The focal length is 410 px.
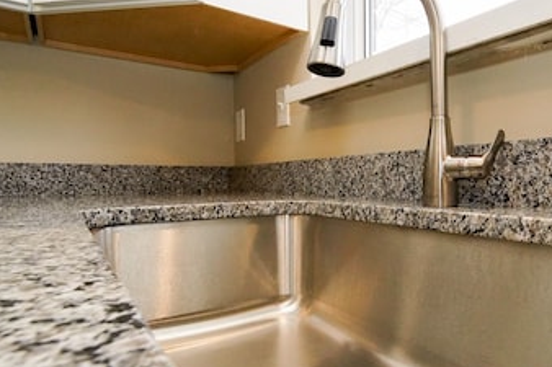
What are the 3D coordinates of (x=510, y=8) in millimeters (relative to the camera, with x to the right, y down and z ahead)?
(366, -272, 581)

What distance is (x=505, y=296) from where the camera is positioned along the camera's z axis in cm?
46

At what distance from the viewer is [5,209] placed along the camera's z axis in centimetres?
91

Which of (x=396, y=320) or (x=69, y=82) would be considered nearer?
(x=396, y=320)

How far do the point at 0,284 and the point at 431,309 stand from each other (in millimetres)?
489

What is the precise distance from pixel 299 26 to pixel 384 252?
0.84 metres

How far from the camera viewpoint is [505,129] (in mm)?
637

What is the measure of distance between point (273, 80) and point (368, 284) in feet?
3.09

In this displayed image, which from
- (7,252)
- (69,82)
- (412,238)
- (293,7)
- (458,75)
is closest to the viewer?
(7,252)

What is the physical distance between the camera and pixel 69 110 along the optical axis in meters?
1.54

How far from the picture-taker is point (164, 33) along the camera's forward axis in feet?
4.52

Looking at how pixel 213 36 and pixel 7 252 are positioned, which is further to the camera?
pixel 213 36

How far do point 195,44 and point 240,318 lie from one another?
1.01 metres

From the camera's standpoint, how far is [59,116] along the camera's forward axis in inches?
60.2

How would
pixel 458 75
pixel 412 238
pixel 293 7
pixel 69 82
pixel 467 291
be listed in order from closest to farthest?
pixel 467 291 < pixel 412 238 < pixel 458 75 < pixel 293 7 < pixel 69 82

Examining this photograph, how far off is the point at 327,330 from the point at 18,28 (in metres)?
1.30

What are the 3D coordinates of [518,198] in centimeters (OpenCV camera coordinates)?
(39, 2, 59)

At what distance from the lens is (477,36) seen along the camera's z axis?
2.07 feet

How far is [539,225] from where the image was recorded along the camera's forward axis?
416mm

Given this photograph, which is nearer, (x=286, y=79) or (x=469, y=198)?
(x=469, y=198)

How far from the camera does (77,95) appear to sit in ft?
5.10

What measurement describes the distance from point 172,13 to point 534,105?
0.99 m

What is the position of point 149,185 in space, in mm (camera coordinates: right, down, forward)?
(-444, 9, 1631)
